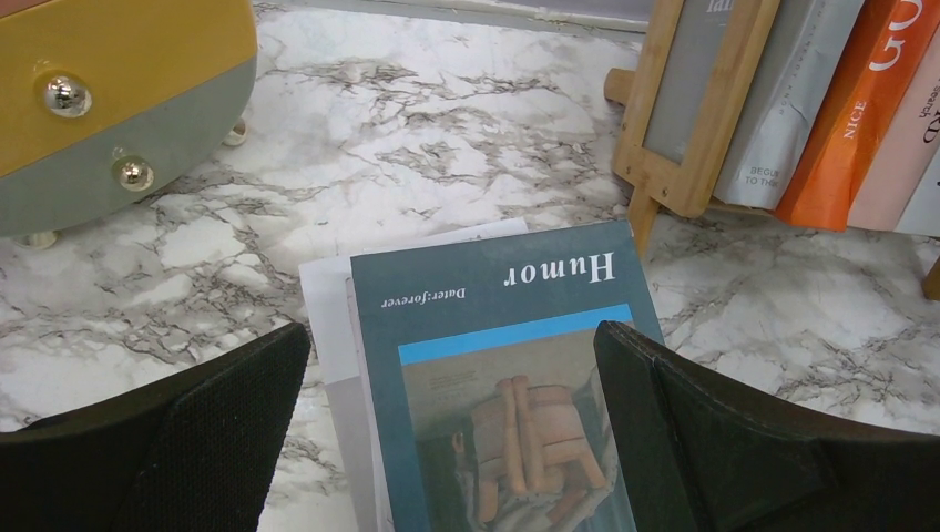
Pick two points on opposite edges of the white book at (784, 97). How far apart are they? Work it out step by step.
Real size: about 4.0 cm
Edge pixels: (751, 84), (817, 110)
Size in the image = sqrt((817 - 751)^2 + (110 - 84)^2) = 71 px
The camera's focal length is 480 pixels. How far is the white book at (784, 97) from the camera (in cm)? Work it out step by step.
Depth = focal length * real size / size in the image = 480 * 4.0 / 71 = 27.0 cm
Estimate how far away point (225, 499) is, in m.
0.098
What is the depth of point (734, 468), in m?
0.072
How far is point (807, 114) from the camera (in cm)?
28.7
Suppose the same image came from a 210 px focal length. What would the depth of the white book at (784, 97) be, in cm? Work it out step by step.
Depth = focal length * real size / size in the image = 210 * 4.0 / 71 = 11.8 cm
